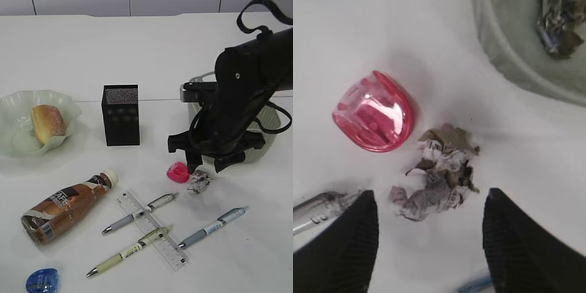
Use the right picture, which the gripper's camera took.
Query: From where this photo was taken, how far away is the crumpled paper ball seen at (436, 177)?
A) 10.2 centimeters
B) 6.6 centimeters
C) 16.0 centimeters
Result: C
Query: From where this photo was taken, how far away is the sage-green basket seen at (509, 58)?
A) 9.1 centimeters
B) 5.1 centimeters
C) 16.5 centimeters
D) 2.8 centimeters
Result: C
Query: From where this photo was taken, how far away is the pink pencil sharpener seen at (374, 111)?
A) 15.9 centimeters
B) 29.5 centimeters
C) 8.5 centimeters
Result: A
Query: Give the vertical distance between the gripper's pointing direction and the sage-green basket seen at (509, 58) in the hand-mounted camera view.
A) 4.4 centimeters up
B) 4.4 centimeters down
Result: A
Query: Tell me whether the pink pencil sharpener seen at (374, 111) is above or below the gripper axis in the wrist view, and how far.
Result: 1.9 centimeters up
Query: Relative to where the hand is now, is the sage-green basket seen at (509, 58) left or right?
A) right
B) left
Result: A
